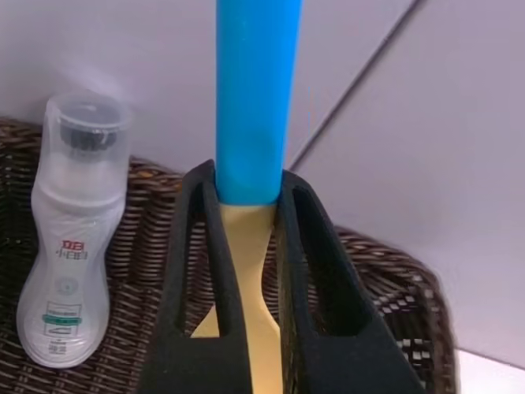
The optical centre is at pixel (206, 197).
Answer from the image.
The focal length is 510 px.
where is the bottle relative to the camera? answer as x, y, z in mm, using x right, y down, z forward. (-57, -4, 227)
